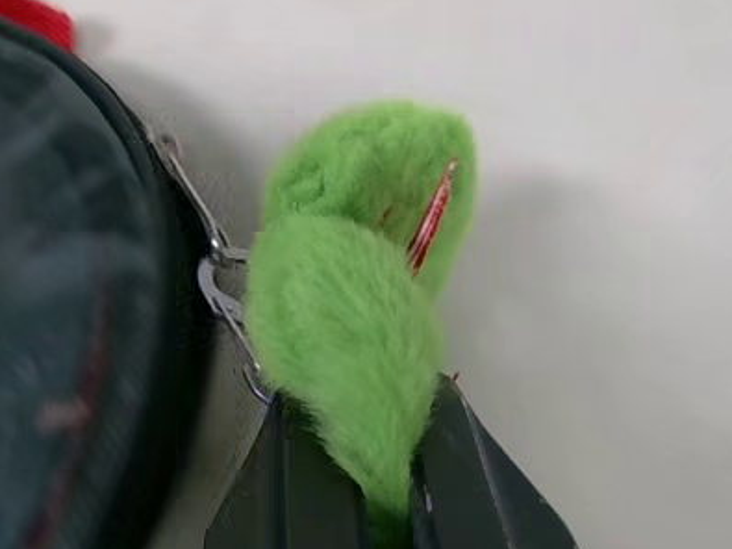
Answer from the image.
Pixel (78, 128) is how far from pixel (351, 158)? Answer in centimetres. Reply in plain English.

Somewhere around 7.3 cm.

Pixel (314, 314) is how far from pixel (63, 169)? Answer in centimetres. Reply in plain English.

Somewhere around 8.5 cm.

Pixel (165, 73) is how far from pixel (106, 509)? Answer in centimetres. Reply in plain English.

Somewhere around 10.0 cm.

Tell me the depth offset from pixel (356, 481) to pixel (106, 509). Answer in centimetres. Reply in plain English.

By about 4.0 cm.

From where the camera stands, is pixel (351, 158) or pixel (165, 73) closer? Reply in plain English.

Should be pixel (351, 158).

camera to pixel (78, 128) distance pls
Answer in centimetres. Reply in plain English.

13.9 cm or so.

